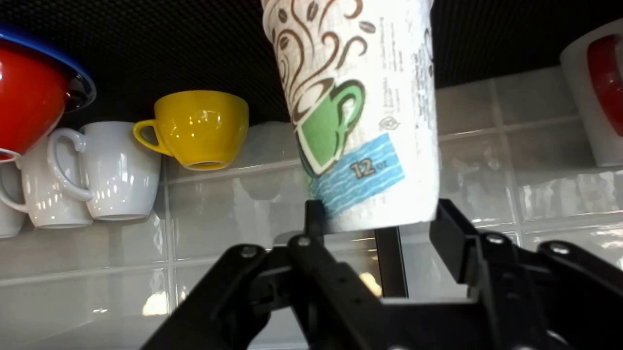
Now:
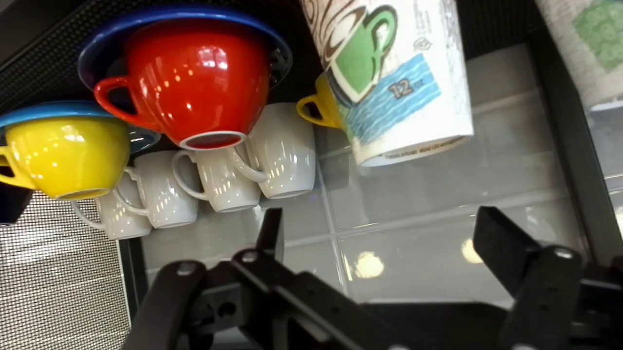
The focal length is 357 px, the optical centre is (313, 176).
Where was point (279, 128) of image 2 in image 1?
[116, 147]
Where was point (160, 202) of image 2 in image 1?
out of view
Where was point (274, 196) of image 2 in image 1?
[101, 217]
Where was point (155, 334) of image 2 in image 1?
on the gripper
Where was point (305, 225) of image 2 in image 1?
[143, 250]
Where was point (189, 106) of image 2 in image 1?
out of view
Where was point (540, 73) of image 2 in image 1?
hidden
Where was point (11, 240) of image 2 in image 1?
out of view
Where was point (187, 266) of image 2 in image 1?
on the gripper
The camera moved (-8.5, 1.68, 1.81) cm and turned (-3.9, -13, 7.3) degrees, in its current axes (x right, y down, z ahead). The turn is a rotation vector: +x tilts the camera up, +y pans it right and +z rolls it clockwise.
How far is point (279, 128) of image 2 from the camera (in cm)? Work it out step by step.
Same point in image 1: (116, 147)
Lens distortion: small
Corrected for the turn = (116, 147) rotated by (3.9, 13, -7.3) degrees = (207, 144)
Disparity in x = 207 - 279 = -72 px
Pixels from centre = 207 - 313 = -106 px
Depth = (focal length · move right - pixels from centre · move ahead) / disparity = (357 · (-8.5) - (-106) · 1.81) / (-72) = (-3034.5 - (-191.86)) / (-72) = -2842.64 / (-72) = 39.5 cm
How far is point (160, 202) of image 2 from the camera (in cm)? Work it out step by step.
Same point in image 1: out of view, so can't triangulate
Depth by eye ≈ 49.0 cm
